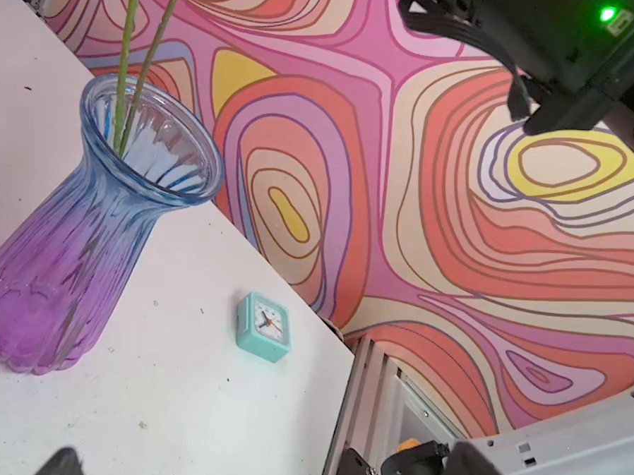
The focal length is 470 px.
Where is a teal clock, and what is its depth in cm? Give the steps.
Pixel: (262, 317)
Endpoints: (236, 314), (290, 339)
Size in the image = sqrt((290 - 236)^2 + (339 - 314)^2) = 60 px
Physical size: about 7.0 cm
Distance = focal length * physical size / size in the image = 470 * 7.0 / 60 = 54.8 cm
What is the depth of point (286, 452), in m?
0.50
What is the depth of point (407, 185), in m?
0.64
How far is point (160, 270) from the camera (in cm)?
54.3
